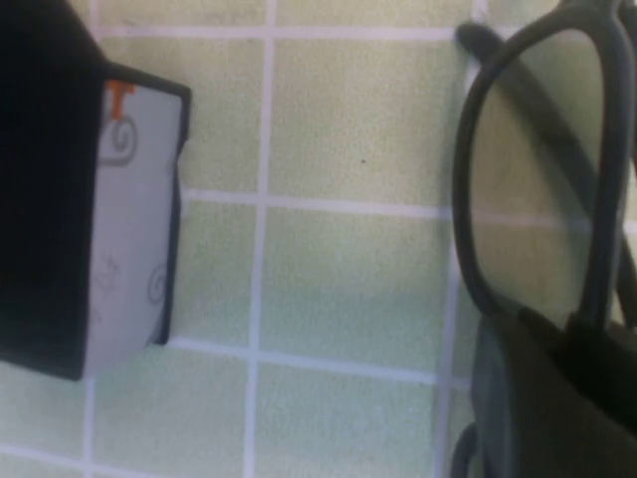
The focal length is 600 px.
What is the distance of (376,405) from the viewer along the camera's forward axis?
161 mm

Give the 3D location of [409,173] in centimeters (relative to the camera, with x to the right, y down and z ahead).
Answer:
(2.4, -2.0, 15.3)

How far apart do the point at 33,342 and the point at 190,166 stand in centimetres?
6.1

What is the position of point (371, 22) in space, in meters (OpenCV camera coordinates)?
(0.014, -0.057, 0.152)

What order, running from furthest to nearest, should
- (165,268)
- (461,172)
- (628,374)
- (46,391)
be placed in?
(46,391) > (165,268) > (461,172) > (628,374)

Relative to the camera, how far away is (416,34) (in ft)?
0.489

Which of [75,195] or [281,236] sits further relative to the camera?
[281,236]

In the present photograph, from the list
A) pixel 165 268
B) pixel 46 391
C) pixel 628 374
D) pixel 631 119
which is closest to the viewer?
pixel 628 374

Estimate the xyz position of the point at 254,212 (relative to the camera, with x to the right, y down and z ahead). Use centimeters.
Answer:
(-1.7, -1.1, 16.5)

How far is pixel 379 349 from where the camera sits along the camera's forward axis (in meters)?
0.159

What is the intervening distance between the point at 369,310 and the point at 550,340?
51mm

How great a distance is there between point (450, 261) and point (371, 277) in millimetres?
21

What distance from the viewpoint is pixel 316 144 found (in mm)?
159

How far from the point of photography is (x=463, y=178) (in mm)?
145

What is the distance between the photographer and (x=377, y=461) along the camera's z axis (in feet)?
0.532

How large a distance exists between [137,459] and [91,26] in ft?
0.416

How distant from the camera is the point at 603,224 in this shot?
0.120 metres

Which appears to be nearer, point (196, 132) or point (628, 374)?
point (628, 374)

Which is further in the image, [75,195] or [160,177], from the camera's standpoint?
[160,177]

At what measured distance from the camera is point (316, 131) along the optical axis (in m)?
0.158

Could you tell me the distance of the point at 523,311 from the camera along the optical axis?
141 millimetres

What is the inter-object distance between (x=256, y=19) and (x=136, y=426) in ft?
0.398

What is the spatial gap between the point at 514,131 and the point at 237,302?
0.085 m
